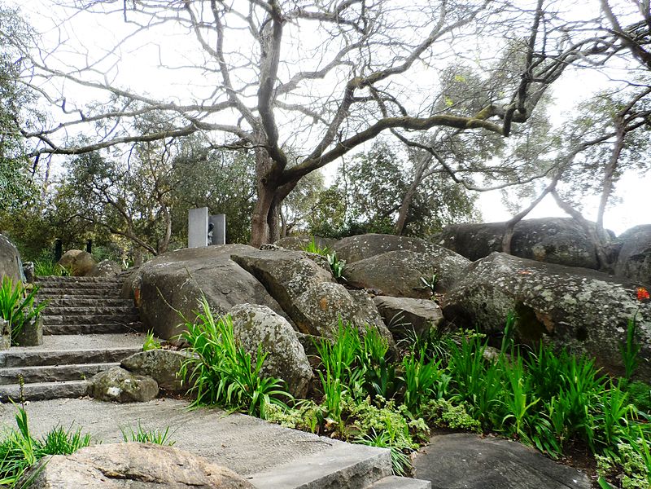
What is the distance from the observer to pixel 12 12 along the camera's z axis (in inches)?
398

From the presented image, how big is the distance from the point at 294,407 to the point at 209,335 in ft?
4.13

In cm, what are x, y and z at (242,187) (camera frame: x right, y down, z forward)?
(-357, -245, 1861)

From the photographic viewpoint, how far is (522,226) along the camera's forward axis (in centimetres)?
991

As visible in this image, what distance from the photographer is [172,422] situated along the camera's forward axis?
3.34 meters

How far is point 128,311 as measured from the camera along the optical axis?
27.6 feet

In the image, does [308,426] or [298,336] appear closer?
[308,426]

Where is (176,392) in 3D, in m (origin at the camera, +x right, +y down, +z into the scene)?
(-1.49, 1.48, 4.35)

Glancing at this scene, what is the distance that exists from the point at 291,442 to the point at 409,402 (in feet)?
5.54

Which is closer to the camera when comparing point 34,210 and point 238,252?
point 238,252

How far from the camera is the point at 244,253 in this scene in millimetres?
8023

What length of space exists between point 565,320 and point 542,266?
1132mm

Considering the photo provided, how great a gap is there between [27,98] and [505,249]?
11665 mm

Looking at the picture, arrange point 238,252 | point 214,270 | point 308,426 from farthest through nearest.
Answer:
point 238,252 > point 214,270 > point 308,426

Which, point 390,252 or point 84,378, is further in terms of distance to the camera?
point 390,252

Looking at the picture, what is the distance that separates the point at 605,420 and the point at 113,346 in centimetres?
580

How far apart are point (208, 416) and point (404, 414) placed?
1.82 metres

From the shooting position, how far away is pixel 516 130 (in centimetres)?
1173

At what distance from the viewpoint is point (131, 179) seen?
1833 centimetres

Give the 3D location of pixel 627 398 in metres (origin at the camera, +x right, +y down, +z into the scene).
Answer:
(2.97, 1.50, 4.27)

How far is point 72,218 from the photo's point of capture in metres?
18.5

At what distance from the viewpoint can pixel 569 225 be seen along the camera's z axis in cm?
927

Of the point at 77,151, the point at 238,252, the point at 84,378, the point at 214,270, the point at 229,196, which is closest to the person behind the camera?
the point at 84,378
